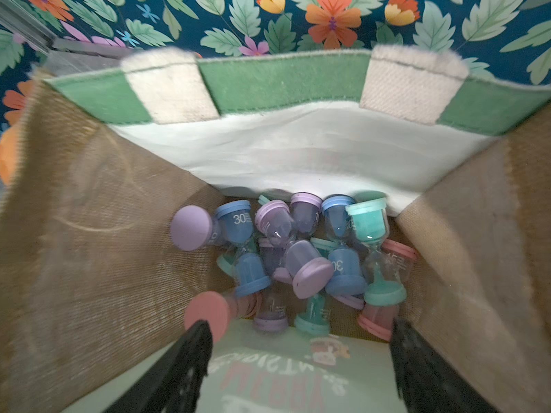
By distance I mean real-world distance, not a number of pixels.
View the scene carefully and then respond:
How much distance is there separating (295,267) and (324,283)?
0.105ft

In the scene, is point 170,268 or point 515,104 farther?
point 170,268

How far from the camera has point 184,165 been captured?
20.3cm

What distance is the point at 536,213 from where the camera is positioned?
88 mm

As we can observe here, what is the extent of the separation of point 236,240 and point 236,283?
4.6 centimetres

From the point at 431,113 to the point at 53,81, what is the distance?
0.585 ft

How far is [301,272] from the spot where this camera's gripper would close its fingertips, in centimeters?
13.1

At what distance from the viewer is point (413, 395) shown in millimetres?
79

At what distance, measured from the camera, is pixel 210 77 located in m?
0.109

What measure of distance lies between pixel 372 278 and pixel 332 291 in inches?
1.73

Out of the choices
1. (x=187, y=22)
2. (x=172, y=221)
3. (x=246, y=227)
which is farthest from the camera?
(x=187, y=22)

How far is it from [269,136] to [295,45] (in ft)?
0.750

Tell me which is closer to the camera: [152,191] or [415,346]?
[415,346]

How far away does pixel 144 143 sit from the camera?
0.523 ft

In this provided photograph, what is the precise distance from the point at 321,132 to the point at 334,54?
0.158 ft

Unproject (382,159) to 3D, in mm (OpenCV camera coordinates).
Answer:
(74, -30, 155)

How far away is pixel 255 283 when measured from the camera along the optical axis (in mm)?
253

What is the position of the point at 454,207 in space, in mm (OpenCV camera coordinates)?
(120, 1, 147)

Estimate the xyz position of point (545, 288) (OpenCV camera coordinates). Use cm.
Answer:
(10.7, 3.1, 8.5)

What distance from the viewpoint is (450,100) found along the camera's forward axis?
0.313 ft

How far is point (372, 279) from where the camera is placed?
23.7 centimetres

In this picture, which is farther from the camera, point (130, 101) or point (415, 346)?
point (130, 101)

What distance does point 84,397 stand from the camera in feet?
0.506

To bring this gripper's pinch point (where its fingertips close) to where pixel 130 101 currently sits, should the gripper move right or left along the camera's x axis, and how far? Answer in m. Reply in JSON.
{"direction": "left", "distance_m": 0.084}

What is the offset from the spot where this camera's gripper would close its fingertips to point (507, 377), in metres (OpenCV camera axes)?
(0.100, 0.027, 0.010)

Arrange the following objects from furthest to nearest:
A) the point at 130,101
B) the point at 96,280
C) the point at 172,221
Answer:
the point at 172,221
the point at 96,280
the point at 130,101

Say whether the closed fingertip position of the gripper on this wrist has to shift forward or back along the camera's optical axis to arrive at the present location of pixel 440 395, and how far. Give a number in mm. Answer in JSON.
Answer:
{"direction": "back", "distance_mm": 30}
